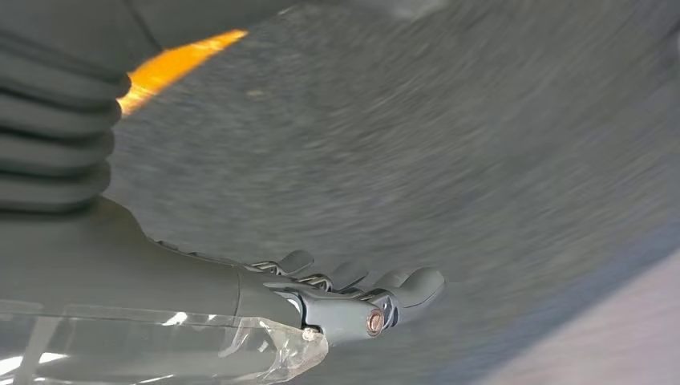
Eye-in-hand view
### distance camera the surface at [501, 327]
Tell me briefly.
Its depth is about 108.7 centimetres.

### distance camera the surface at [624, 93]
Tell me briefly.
Its depth is about 93.9 centimetres.

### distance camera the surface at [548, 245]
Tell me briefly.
Its depth is about 102.8 centimetres.

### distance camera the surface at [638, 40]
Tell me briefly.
Its depth is about 91.6 centimetres.

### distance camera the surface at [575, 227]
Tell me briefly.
Its depth is about 101.8 centimetres.

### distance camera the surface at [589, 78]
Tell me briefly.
Its depth is about 92.8 centimetres.

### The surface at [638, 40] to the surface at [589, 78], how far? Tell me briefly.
I get 15.1 centimetres.

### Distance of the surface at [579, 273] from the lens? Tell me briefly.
Around 104.8 centimetres.

